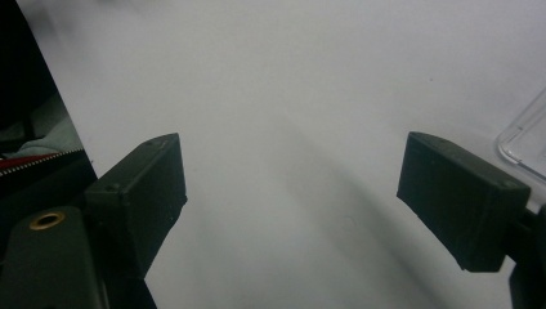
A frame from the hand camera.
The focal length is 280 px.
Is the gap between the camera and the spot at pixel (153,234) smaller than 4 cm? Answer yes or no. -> no
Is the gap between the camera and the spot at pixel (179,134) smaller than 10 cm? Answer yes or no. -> no
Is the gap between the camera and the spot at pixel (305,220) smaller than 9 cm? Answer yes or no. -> no
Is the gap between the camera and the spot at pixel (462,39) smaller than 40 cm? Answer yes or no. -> yes
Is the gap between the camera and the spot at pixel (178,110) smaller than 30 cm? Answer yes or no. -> yes
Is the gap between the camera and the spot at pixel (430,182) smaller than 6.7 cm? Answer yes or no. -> no
